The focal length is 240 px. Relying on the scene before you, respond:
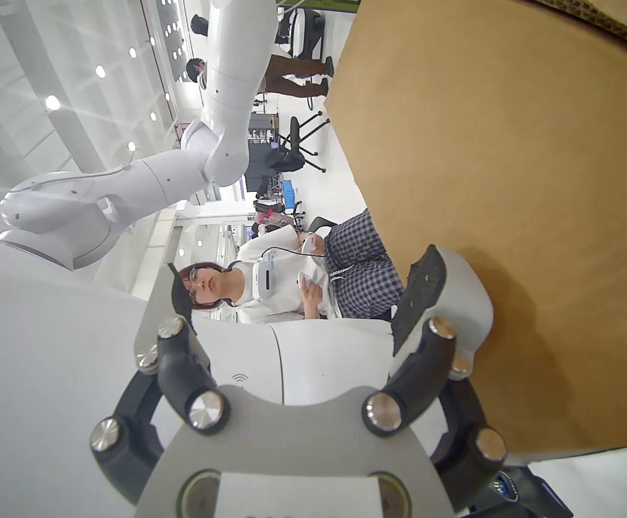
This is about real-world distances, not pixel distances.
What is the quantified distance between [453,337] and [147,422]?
0.097 metres

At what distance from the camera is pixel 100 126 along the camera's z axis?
3837 millimetres

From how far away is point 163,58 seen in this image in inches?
194.93

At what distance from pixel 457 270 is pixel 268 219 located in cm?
402.5

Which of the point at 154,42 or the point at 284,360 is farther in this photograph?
the point at 154,42

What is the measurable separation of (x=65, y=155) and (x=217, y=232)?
3.118 metres

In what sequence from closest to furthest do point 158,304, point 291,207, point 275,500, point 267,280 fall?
point 275,500 → point 158,304 → point 267,280 → point 291,207

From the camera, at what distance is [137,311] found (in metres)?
0.236

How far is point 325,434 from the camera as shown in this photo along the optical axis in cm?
5.2

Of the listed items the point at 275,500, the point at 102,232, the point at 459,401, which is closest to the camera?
the point at 275,500

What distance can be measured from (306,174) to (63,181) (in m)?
3.637

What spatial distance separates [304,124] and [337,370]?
10.778 ft

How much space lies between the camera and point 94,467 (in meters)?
0.139

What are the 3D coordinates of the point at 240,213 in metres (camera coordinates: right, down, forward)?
(-1.548, -0.903, 5.707)

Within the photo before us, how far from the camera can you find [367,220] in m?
0.789

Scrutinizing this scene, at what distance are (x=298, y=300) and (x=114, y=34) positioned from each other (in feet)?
20.191

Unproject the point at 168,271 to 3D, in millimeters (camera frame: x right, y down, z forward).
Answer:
(-62, 10, 106)

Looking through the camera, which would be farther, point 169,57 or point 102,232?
point 169,57

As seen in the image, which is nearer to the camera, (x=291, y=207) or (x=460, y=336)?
(x=460, y=336)

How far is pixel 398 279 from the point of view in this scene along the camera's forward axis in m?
0.704

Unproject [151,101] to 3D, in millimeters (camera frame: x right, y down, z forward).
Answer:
(-3357, -3310, 4954)

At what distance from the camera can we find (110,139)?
405.5 centimetres

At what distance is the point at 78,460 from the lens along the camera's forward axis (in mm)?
136
